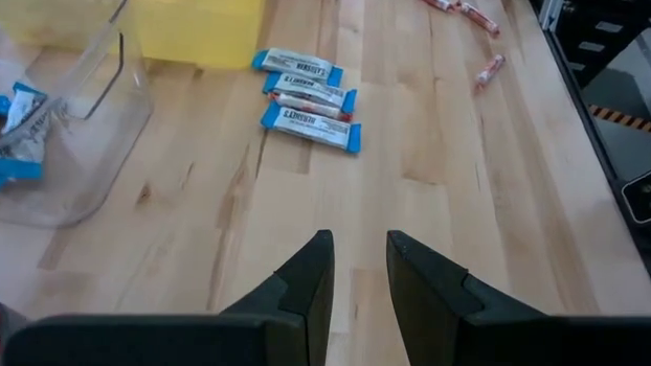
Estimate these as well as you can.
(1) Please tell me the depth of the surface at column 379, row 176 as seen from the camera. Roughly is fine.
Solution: The camera is 31 cm from the surface at column 379, row 176.
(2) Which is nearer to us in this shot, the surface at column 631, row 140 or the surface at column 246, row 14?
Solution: Pretty sure it's the surface at column 246, row 14.
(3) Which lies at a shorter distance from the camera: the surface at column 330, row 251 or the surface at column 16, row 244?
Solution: The surface at column 330, row 251, by the look of it.
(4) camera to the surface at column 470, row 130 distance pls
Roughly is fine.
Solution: Its depth is about 37 cm.
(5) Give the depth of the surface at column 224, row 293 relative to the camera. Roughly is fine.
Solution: About 24 cm.
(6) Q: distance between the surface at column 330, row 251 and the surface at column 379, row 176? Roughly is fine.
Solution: I'd say 23 cm.
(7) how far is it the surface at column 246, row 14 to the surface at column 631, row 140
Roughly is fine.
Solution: Estimated: 211 cm.
